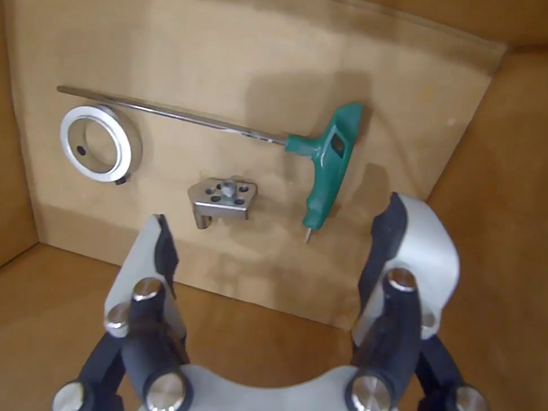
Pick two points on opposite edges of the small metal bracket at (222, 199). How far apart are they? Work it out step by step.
True span ≈ 4.1 cm
Opposite edges: (192, 206), (257, 192)
Apparent span = sqrt((257 - 192)^2 + (206 - 192)^2) = 66 px
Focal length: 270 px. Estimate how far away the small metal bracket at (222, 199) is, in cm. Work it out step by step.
Depth = focal length * true span / apparent span = 270 * 4.1 / 66 = 16.8 cm
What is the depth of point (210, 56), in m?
0.150
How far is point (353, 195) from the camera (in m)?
0.178
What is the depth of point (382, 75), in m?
0.144
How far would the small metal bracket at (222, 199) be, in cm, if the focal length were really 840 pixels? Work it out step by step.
Depth = focal length * true span / apparent span = 840 * 4.1 / 66 = 52.2 cm
